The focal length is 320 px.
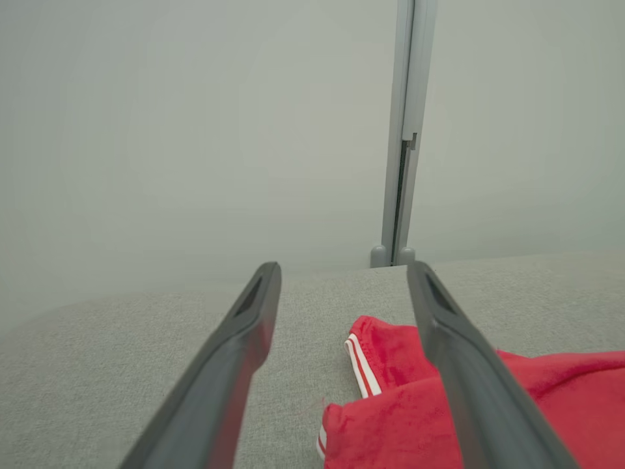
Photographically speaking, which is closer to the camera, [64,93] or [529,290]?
[529,290]

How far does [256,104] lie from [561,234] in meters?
0.821

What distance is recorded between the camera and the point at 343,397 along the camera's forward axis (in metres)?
0.248

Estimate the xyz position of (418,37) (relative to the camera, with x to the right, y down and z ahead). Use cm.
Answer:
(19.7, -36.7, 57.9)

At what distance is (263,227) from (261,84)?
0.290 meters

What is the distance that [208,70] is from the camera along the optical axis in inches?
23.61

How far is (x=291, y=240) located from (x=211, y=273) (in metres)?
0.204

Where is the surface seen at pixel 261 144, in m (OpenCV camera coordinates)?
(-0.098, -0.178, 0.659)

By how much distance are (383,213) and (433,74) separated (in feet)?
0.992

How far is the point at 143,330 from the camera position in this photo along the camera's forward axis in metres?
0.356

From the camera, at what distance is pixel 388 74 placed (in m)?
0.613

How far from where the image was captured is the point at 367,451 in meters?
0.155

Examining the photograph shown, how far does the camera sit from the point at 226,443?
64 mm

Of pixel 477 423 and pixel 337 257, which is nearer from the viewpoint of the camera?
pixel 477 423

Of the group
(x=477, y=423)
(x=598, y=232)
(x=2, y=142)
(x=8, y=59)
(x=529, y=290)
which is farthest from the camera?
(x=598, y=232)

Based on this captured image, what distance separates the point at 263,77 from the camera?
60.8 cm

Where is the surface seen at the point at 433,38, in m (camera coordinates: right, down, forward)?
(0.227, -0.367, 0.577)

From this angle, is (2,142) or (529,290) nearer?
(529,290)

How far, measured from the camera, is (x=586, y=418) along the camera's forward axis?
0.178 metres

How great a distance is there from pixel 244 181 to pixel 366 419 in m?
0.589

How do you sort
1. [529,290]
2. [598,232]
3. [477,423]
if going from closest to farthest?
[477,423]
[529,290]
[598,232]

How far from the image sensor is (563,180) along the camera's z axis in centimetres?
70.7

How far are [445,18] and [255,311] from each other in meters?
0.686
